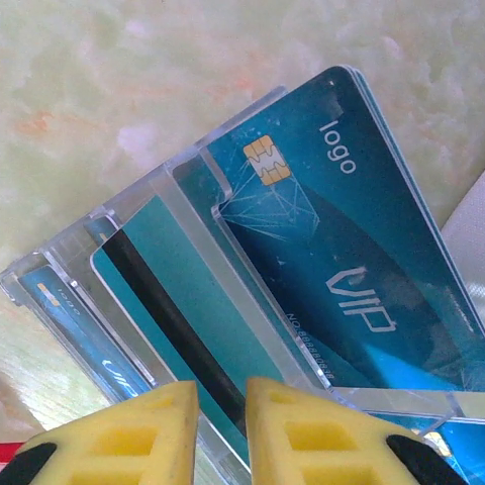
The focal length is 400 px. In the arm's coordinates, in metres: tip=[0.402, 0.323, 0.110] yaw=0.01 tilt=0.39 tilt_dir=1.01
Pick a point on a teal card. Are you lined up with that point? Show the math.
Teal card: at (191, 303)
Going straight down, the gripper lands at: (175, 299)
Error right in the image: about -0.005 m (measured in the arm's xy plane; from this camera angle, the point appears right of the landing spot)
Error up in the image: about 0.020 m
Image right, in the arm's axes = (cos(yaw), sin(yaw)) = (cos(0.01), sin(0.01)) = (1.000, 0.010)
Image up, in the arm's axes = (-sin(yaw), cos(yaw)) = (-0.010, 1.000)
Move = error right * image right + error up * image up = -0.005 * (1.000, 0.010) + 0.020 * (-0.010, 1.000) = (-0.005, 0.020) m
Goal = tip + move = (0.402, 0.323) + (-0.005, 0.020) = (0.397, 0.343) m
Distance to move = sqrt((-0.005)^2 + 0.020^2) = 0.021 m
Lined up (within 0.02 m)? 0.021 >= 0.02, so no
